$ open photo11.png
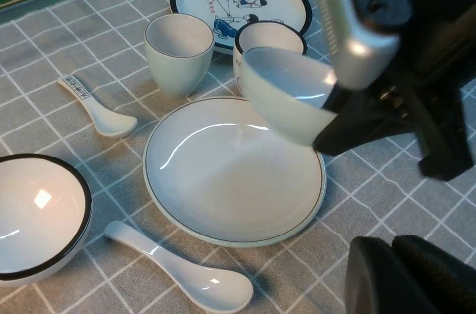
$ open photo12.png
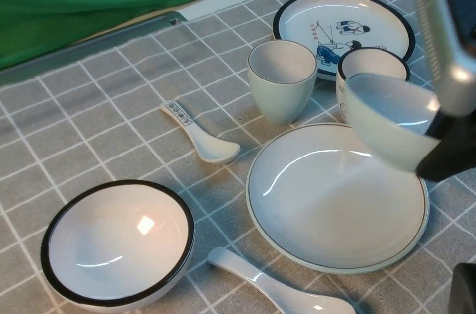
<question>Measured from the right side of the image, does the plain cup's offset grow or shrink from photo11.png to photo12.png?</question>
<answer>shrink</answer>
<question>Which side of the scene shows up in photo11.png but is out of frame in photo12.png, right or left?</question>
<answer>right</answer>
